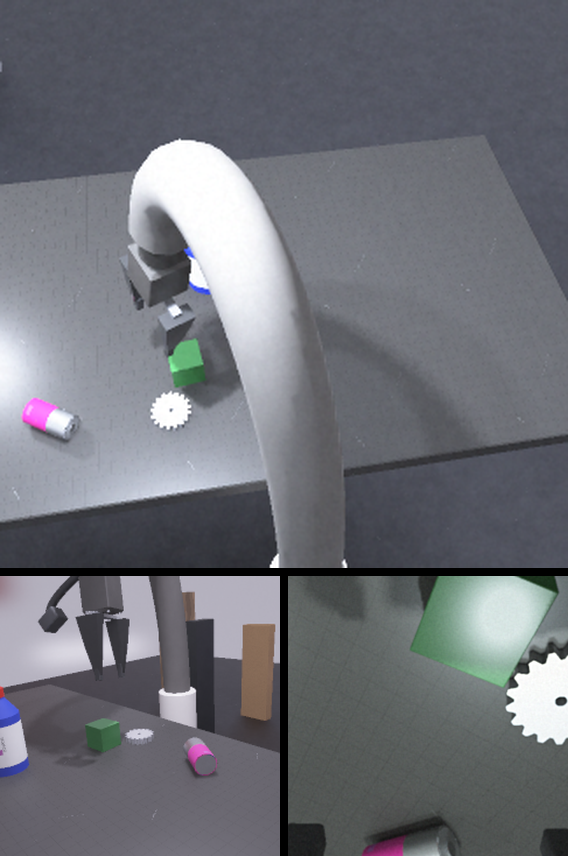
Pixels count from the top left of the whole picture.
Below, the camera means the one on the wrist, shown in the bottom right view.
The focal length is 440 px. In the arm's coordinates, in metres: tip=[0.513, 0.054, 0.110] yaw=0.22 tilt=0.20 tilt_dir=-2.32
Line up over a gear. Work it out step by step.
Gear: pixel (567, 679)
Spot straight below the gripper: (464, 649)
Error right in the picture ≈ 0.048 m
Error up in the picture ≈ -0.006 m
Picture right, in the arm's axes = (cos(yaw), sin(yaw)) = (cos(0.22), sin(0.22)) = (0.976, 0.218)
Picture up, in the arm's axes = (-sin(yaw), cos(yaw)) = (-0.218, 0.976)
Move = error right * picture right + error up * picture up = 0.048 * (0.976, 0.218) + (-0.006) * (-0.218, 0.976) = (0.048, 0.005) m
Target = tip + move = (0.513, 0.054) + (0.048, 0.005) = (0.561, 0.059) m
Length of the move = sqrt(0.048^2 + 0.005^2) = 0.048 m
Lined up before the move (within 0.02 m)? 0.048 >= 0.02, so no
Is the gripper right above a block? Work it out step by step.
Block: pixel (485, 610)
Spot straight below the gripper: (464, 649)
Error right in the picture ≈ 0.007 m
Error up in the picture ≈ 0.035 m
Picture right, in the arm's axes = (cos(yaw), sin(yaw)) = (cos(0.22), sin(0.22)) = (0.976, 0.218)
Picture up, in the arm's axes = (-sin(yaw), cos(yaw)) = (-0.218, 0.976)
Move = error right * picture right + error up * picture up = 0.007 * (0.976, 0.218) + 0.035 * (-0.218, 0.976) = (-0.001, 0.036) m
Target = tip + move = (0.513, 0.054) + (-0.001, 0.036) = (0.512, 0.090) m
Length of the move = sqrt((-0.001)^2 + 0.036^2) = 0.036 m
Lined up (within 0.02 m)? 0.036 >= 0.02, so no
